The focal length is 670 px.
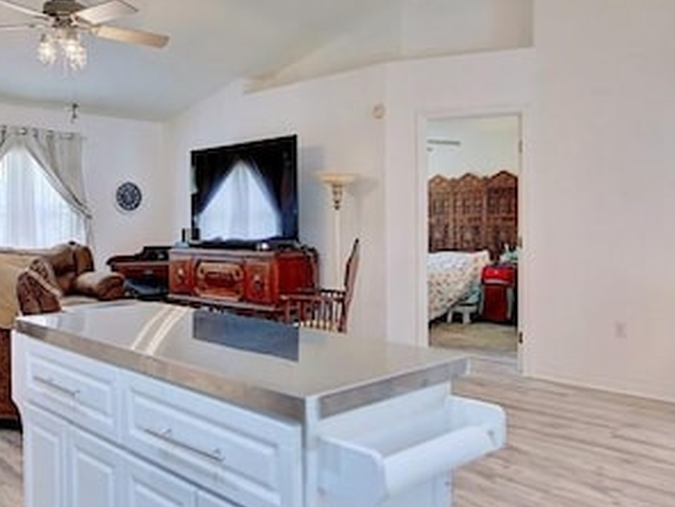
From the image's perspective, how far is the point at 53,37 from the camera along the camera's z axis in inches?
156

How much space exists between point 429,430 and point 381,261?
4388 mm

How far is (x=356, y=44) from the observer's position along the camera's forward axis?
6.28 meters

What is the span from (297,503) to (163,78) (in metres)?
6.10

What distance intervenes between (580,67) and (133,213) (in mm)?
5099

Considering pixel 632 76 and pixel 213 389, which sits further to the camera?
pixel 632 76

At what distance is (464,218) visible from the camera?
923cm

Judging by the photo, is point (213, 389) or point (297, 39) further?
point (297, 39)

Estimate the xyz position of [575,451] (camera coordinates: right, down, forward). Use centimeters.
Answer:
(127, 105, 372)

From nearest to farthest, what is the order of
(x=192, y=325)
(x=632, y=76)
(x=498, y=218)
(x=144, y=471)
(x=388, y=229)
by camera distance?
1. (x=144, y=471)
2. (x=192, y=325)
3. (x=632, y=76)
4. (x=388, y=229)
5. (x=498, y=218)

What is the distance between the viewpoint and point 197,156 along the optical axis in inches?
275

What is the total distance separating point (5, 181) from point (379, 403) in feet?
20.9

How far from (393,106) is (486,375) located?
2337mm

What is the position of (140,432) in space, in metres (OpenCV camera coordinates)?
(-0.46, 0.41, 1.52)

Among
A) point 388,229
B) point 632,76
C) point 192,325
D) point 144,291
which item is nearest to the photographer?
point 192,325

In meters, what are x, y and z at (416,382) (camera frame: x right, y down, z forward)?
(0.15, 0.26, 1.37)

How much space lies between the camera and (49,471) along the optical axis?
6.16 feet

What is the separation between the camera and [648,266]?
4.79m

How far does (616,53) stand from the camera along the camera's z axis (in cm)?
482

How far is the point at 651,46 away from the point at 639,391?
2392 mm

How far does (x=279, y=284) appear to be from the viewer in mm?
5970

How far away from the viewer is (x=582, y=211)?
503 centimetres
